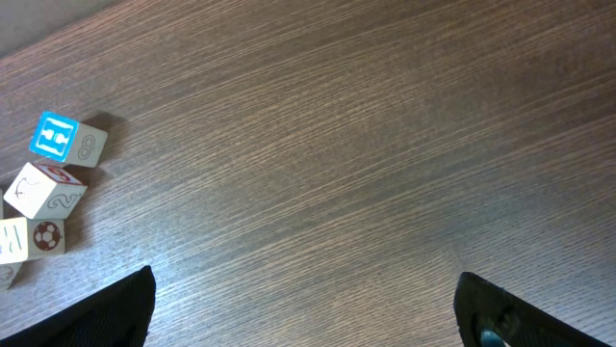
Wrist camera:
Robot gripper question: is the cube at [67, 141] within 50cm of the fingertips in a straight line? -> yes
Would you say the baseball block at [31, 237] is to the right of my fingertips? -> no
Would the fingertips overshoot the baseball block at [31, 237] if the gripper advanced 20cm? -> yes
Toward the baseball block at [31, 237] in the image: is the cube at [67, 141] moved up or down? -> down
